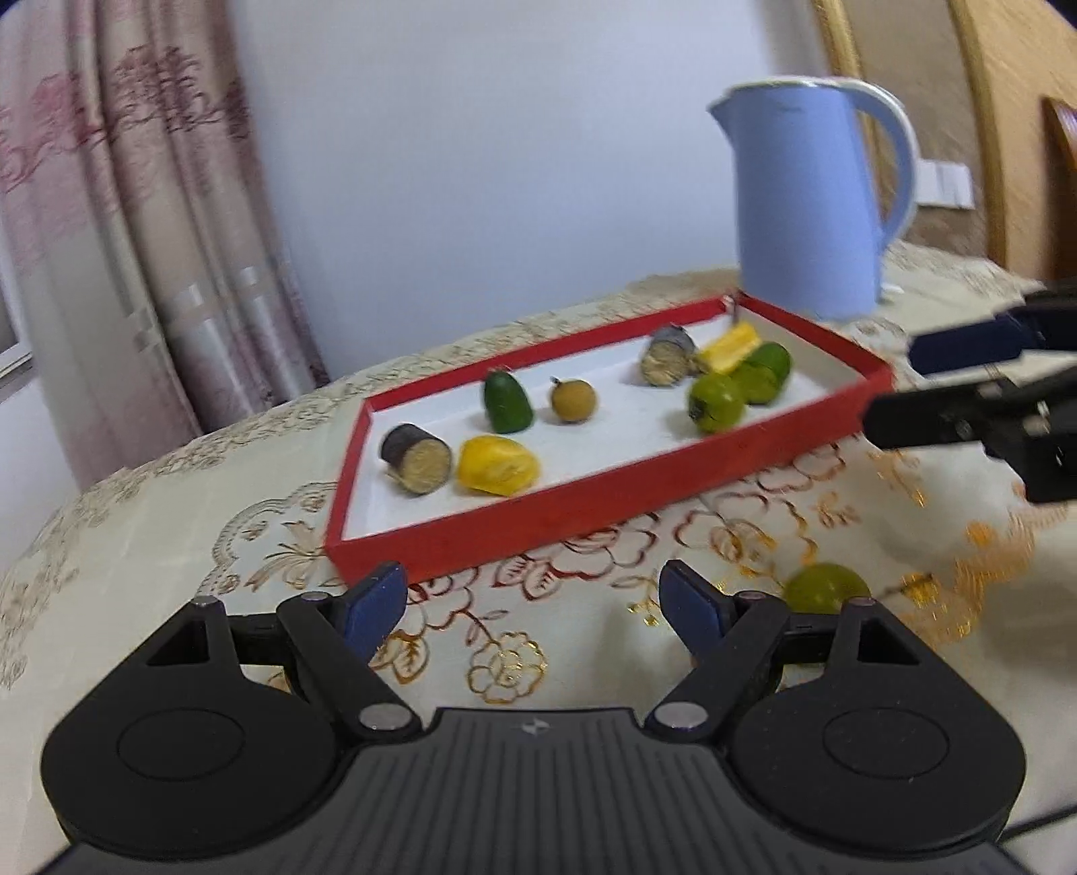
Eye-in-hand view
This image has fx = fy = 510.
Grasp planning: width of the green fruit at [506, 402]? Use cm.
2.7 cm.
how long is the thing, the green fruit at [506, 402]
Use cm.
4.2 cm.
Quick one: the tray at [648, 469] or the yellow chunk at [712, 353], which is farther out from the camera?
The yellow chunk.
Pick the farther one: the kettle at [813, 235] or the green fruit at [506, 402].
The kettle.
